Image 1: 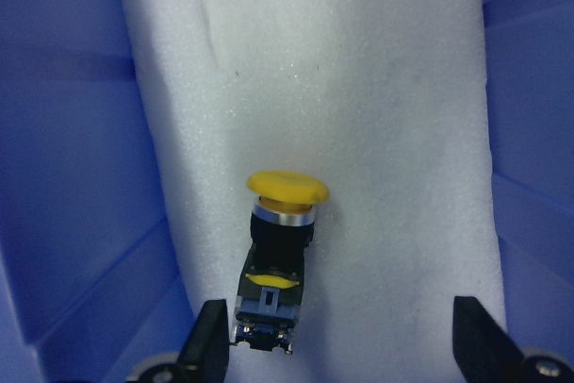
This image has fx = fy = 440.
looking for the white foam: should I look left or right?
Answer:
Right
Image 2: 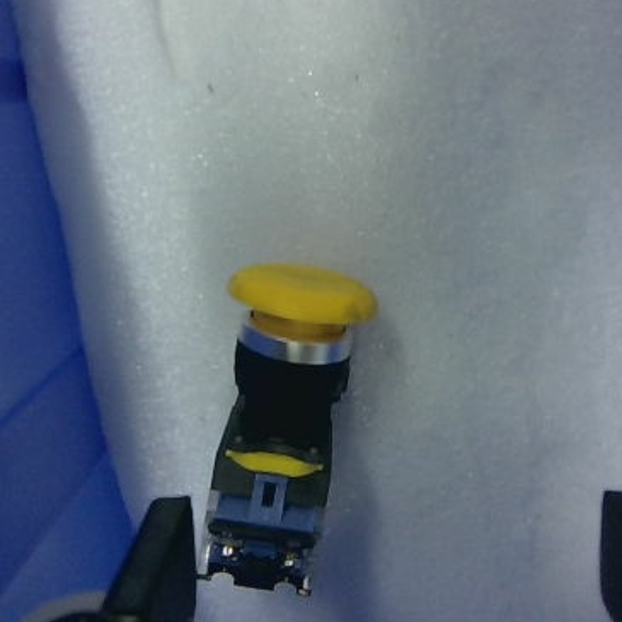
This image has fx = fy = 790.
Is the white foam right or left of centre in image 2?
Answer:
Right
